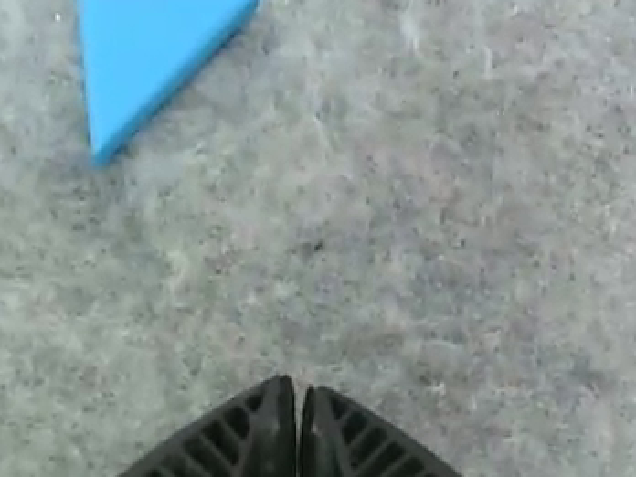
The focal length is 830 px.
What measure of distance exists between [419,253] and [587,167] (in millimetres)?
48

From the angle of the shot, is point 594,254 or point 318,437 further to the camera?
point 594,254

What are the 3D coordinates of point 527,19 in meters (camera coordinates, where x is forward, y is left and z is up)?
(0.196, -0.049, 0.051)

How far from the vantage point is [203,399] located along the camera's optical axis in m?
0.157

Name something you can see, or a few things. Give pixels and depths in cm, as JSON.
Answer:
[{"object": "blue triangle", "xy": [152, 48], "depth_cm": 16.3}]

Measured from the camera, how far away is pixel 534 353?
0.580 feet

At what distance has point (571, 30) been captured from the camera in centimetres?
19.9

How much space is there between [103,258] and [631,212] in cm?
11.8

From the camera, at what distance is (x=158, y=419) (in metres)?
0.154

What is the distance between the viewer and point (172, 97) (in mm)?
169

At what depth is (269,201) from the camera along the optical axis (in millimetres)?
169

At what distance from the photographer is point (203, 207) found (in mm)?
165

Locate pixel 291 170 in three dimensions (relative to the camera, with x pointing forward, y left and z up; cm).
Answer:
(17.2, 0.5, 1.4)

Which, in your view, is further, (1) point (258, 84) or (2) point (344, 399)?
(1) point (258, 84)

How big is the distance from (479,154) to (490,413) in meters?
0.057

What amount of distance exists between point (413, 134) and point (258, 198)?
0.125ft

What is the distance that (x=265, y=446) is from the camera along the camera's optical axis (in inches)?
4.63

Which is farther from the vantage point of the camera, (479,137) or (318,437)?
(479,137)
